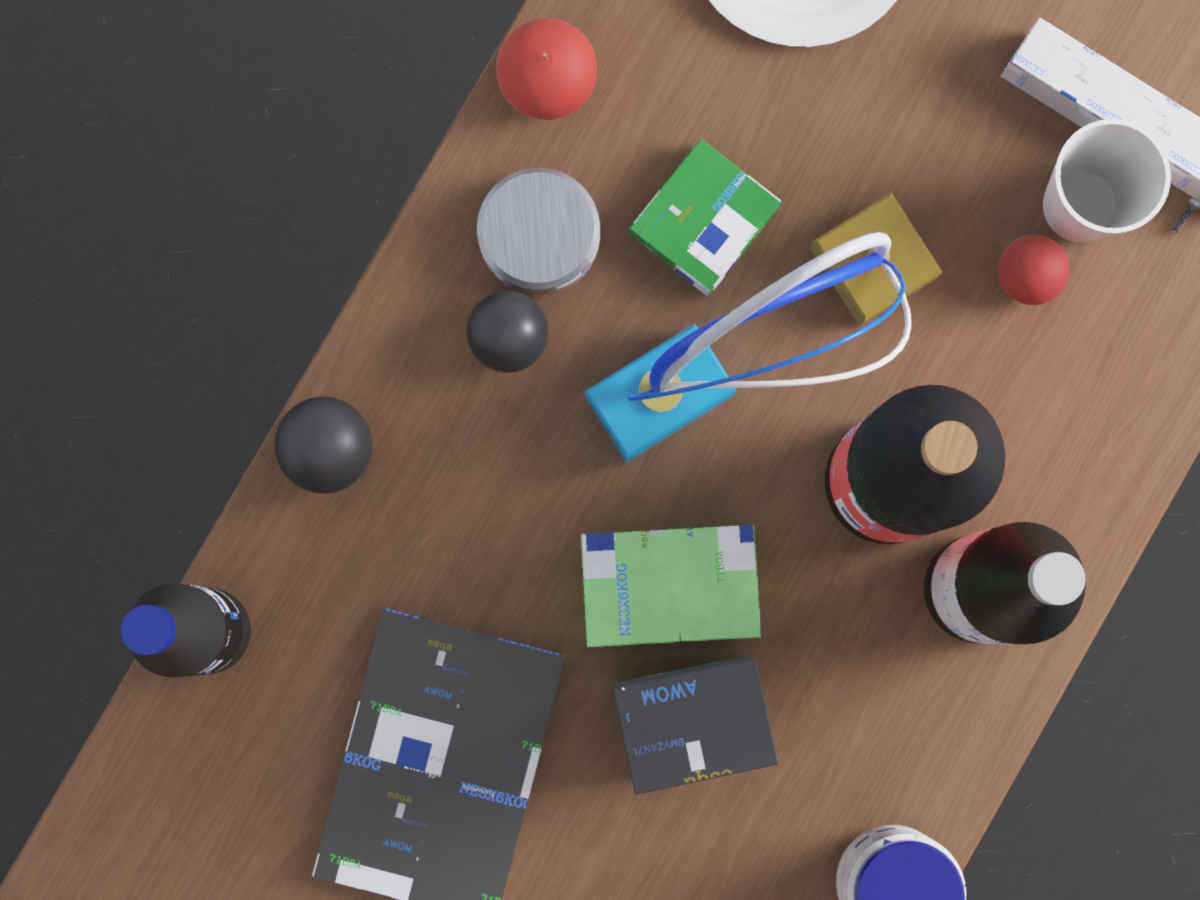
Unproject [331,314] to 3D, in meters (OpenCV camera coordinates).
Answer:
(-0.270, -0.136, 2.460)

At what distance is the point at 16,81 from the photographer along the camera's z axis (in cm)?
247.8

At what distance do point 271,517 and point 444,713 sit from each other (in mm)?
183

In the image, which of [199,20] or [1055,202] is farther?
[199,20]

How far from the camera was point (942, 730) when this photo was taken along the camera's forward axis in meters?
1.693

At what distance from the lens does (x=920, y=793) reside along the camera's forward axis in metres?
1.689

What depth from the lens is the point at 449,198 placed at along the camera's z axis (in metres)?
1.721

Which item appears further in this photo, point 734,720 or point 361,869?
point 361,869

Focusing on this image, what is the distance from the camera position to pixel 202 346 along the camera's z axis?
8.062 feet

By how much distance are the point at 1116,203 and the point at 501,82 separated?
438mm

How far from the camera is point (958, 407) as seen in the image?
4.759ft

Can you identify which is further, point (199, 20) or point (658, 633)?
point (199, 20)

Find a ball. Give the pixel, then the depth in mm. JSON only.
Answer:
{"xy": [323, 445], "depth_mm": 1641}

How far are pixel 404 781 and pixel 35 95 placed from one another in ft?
3.555

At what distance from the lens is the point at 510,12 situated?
248.3cm

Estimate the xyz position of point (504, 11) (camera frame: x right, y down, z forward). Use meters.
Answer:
(-0.097, -0.445, 2.483)

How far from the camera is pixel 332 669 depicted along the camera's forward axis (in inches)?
66.78

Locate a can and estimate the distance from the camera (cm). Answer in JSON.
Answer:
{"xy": [538, 231], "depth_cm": 168.4}

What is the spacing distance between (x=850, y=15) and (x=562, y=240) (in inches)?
10.27
